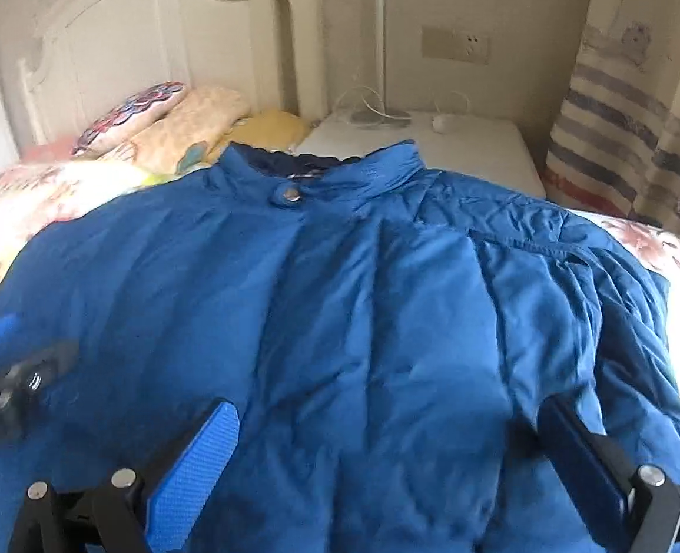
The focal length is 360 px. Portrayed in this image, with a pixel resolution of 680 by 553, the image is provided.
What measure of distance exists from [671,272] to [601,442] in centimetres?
26.8

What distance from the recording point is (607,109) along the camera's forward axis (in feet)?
1.607

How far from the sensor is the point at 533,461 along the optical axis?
95mm

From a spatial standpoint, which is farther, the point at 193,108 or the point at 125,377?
the point at 193,108

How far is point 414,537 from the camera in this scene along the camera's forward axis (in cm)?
9.3

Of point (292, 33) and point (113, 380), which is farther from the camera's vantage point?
point (292, 33)

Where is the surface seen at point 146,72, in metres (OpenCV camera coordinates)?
(-0.678, -0.689, 0.964)

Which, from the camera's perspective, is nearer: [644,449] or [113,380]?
[644,449]

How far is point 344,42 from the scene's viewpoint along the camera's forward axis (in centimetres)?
83.0

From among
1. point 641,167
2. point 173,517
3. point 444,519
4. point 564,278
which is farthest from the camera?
point 641,167

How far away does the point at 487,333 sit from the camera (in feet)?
0.400

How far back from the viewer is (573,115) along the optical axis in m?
0.558

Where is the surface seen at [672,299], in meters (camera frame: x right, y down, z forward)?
(0.256, 0.013, 0.194)

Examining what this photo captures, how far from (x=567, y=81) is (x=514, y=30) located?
19.6 centimetres

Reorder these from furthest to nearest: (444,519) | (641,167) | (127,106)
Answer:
(127,106), (641,167), (444,519)

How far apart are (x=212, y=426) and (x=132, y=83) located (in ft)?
4.469

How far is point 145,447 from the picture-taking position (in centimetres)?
12.1

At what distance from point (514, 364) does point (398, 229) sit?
3.43 inches

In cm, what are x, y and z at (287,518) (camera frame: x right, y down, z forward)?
(-2.0, 8.0, 10.1)

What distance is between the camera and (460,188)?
26.6 cm

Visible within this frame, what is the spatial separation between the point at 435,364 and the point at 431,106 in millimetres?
942

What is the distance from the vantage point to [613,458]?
2.38 inches

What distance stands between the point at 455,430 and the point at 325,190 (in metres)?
0.207
